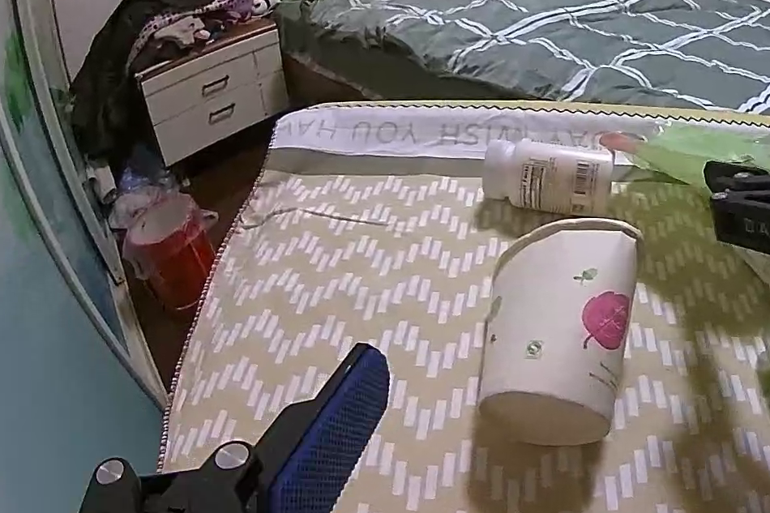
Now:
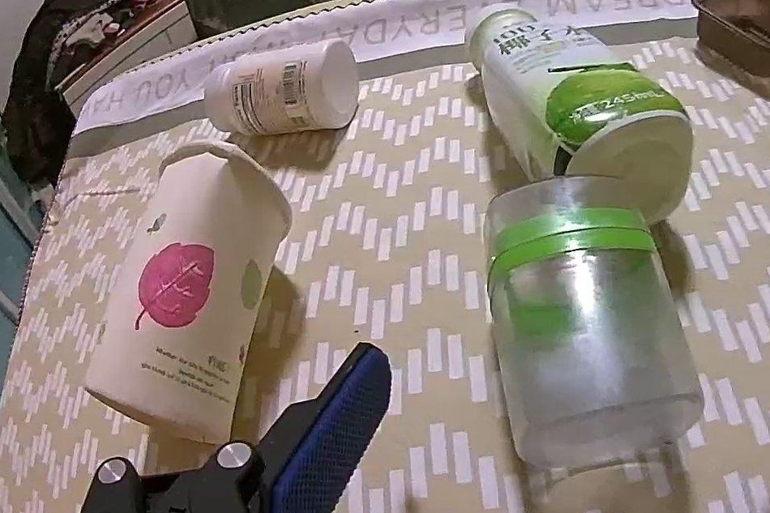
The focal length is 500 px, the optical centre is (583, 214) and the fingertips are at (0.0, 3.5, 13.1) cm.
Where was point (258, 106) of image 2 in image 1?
[546, 188]
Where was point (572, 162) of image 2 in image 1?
out of view
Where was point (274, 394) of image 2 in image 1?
[614, 408]
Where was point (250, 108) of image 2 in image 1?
[538, 187]
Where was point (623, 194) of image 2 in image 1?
out of view
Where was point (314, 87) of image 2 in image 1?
[602, 187]
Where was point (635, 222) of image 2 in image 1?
out of view
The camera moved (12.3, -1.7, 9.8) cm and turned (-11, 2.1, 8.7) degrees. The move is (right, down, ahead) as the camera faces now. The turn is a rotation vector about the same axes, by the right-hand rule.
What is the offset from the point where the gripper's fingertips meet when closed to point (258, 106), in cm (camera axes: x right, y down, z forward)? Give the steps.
In image 1: (546, 188)
Lens distortion: too large to triangulate
Depth ≈ 21.0 cm
Right of the camera ≈ -16.4 cm
Down from the camera ≈ -5.4 cm
From the fingertips = (right, down, depth) − fingertips = (-16.4, -5.4, 21.0) − (0.0, 3.5, 13.1) = (-16.4, -8.9, 7.9) cm
Is that point where the fingertips would close? no
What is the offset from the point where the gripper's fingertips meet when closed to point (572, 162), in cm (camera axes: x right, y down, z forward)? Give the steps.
In image 1: out of view, so can't triangulate
Depth ≈ 15.1 cm
Right of the camera = (x − centre x) × depth / focal length = (572 − 583) × 15.1 / 500 = -0.3 cm
Down from the camera = (y − centre y) × depth / focal length = (162 − 214) × 15.1 / 500 = -1.6 cm
From the fingertips = (right, down, depth) − fingertips = (-0.3, -1.6, 15.1) − (0.0, 3.5, 13.1) = (-0.3, -5.1, 2.0) cm
Is that point where the fingertips would close? no
